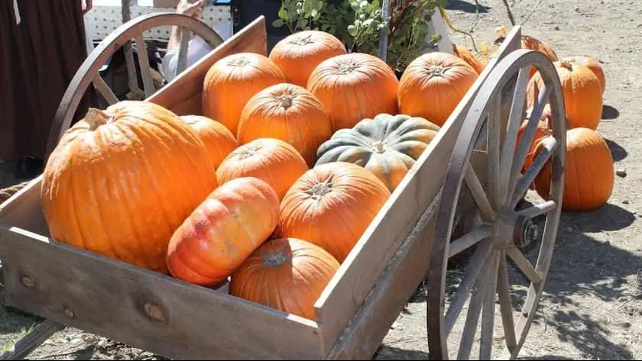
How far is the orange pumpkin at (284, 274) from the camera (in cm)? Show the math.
Edge pixels: (229, 292), (339, 263)
True size ≈ 34.0 cm
Apparent size = √((339 - 229)² + (292 - 263)²) = 114 px
Focal length ≈ 760 px
Depth = focal length × true size / apparent size = 760 × 34.0 / 114 = 226.7 cm
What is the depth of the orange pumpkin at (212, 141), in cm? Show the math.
Edge pixels: (181, 115), (217, 168)
True size ≈ 25.1 cm
Apparent size = √((217 - 181)² + (168 - 115)²) = 64 px
Depth = focal length × true size / apparent size = 760 × 25.1 / 64 = 298.1 cm
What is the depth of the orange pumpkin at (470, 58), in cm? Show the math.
Edge pixels: (453, 44), (483, 69)
True size ≈ 25.4 cm
Apparent size = √((483 - 453)² + (69 - 44)²) = 39 px
Depth = focal length × true size / apparent size = 760 × 25.4 / 39 = 495.0 cm
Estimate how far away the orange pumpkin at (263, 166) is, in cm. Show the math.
Edge pixels: (227, 156), (302, 175)
True size ≈ 27.8 cm
Apparent size = √((302 - 227)² + (175 - 156)²) = 77 px
Depth = focal length × true size / apparent size = 760 × 27.8 / 77 = 274.4 cm
